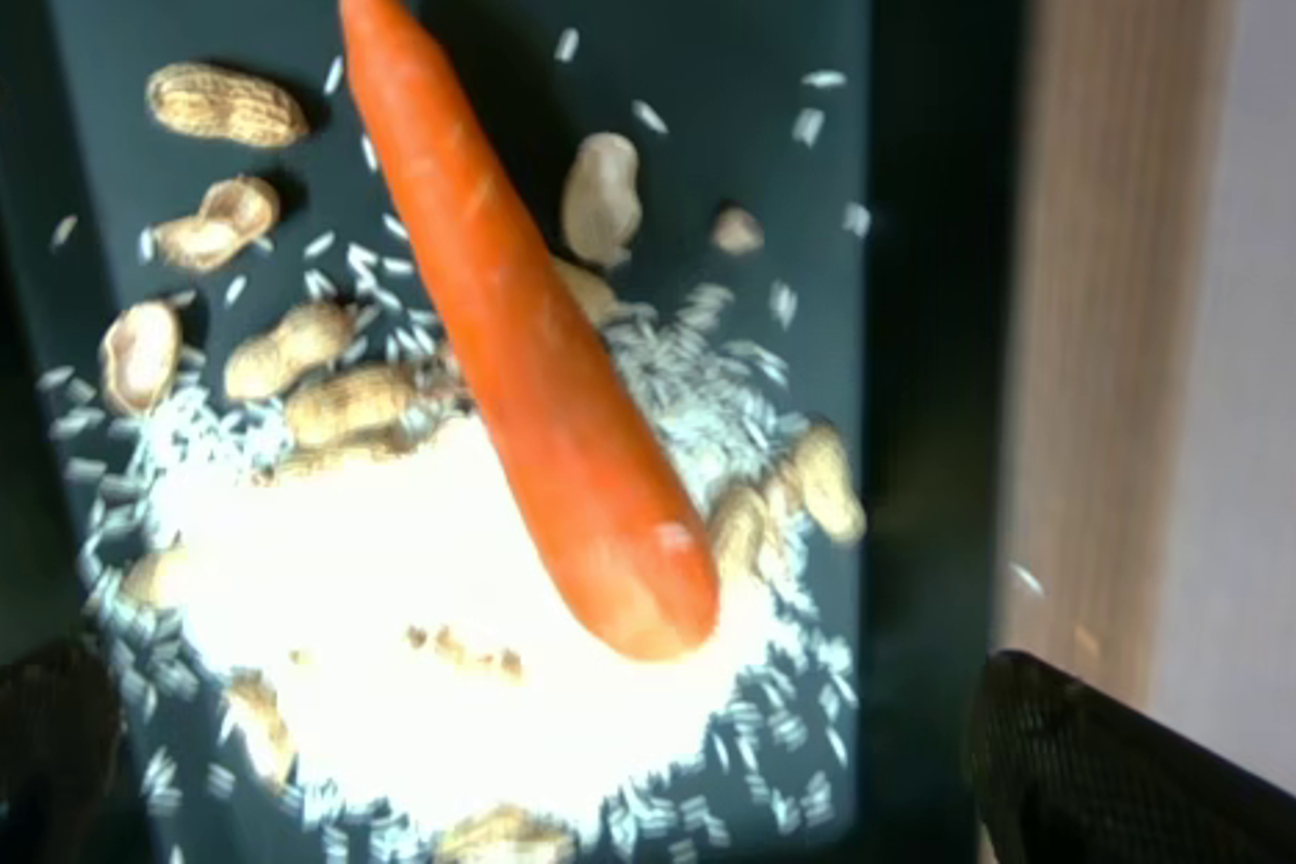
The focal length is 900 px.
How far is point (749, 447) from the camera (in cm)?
18.7
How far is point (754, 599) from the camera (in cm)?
19.6
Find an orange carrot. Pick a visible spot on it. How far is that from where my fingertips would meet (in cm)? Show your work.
Where the fingertips would meet: at (535, 686), depth ≈ 9.5 cm
Orange carrot: at (602, 494), depth ≈ 15.8 cm
Ahead = object depth - fingertip depth = 15.8 - 9.5 = 6.3 cm
Right of the fingertips ≈ 1.1 cm
Down from the fingertips ≈ -1.2 cm
Distance = sqrt(ahead^2 + right^2 + down^2) = sqrt(6.3^2 + 1.1^2 + (-1.2)^2) = 6.5 cm
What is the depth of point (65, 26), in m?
0.16
